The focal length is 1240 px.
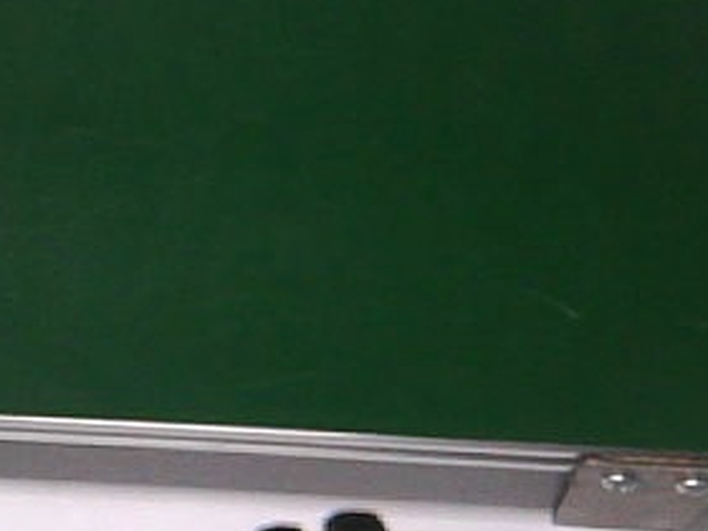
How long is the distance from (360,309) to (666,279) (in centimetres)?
6.9

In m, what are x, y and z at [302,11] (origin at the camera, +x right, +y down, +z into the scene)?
(-0.013, -0.064, 0.312)

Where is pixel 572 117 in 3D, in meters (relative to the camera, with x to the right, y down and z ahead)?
(0.052, -0.035, 0.299)

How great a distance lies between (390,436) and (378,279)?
37mm

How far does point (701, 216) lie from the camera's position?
0.948ft

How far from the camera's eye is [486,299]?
0.283m

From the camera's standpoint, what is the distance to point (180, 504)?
34.0 cm

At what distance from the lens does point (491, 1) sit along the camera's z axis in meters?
0.311

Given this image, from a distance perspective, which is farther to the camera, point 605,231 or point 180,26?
point 180,26

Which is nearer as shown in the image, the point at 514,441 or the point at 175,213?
the point at 514,441

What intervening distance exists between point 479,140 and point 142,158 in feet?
0.265

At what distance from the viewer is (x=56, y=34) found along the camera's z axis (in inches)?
12.24

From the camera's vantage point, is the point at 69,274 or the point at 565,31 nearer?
the point at 69,274

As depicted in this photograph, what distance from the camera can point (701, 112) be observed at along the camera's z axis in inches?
11.76

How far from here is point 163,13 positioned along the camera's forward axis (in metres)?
0.312

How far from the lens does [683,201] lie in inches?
11.45

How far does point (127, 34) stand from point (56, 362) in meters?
0.086

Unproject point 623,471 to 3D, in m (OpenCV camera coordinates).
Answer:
(0.059, 0.045, 0.276)

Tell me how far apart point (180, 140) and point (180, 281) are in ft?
0.120

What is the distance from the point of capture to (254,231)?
0.291 meters

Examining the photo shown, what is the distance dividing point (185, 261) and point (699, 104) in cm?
12.7
